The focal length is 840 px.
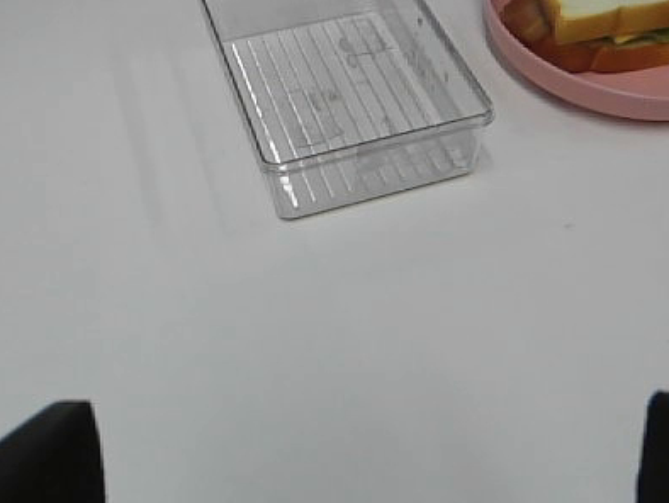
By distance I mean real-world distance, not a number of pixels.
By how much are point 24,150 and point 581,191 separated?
1.094 ft

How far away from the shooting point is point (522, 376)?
1.333ft

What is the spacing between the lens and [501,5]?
1.897 feet

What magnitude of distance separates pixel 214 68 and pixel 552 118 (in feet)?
0.73

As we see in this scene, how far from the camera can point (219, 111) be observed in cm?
53.4

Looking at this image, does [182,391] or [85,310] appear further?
[85,310]

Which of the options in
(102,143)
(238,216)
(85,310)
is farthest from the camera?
(102,143)

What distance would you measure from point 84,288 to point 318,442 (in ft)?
0.51

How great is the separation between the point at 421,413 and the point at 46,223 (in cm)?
23.7

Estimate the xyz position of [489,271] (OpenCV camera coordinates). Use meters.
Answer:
(0.084, 0.011, 0.448)

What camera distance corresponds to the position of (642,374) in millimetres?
405

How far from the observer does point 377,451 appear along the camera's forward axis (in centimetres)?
38.4

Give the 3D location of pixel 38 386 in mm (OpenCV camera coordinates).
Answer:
(-142, 65, 412)

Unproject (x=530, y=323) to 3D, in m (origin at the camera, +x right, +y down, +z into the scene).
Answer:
(0.100, 0.037, 0.425)

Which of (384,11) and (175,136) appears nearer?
(175,136)

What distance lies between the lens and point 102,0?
24.11 inches

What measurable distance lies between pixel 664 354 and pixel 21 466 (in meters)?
0.37

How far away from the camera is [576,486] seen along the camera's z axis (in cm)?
37.0

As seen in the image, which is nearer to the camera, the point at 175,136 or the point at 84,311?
the point at 84,311

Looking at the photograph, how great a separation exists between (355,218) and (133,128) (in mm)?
157

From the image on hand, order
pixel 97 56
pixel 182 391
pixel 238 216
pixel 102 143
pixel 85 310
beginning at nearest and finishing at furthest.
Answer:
pixel 182 391 < pixel 85 310 < pixel 238 216 < pixel 102 143 < pixel 97 56

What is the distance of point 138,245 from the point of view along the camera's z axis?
18.36 inches

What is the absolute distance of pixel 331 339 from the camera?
0.42m
